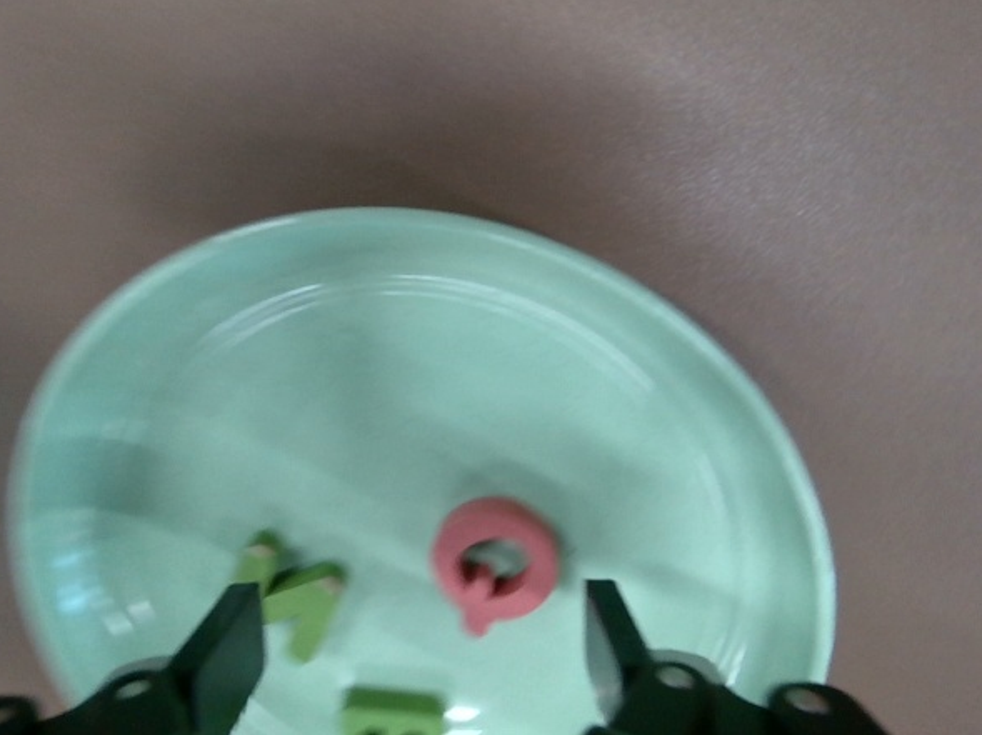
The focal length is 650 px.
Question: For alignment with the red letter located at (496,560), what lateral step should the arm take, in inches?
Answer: Approximately 0.7 inches to the right.

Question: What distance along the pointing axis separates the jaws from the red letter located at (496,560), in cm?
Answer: It's 0.7 centimeters.

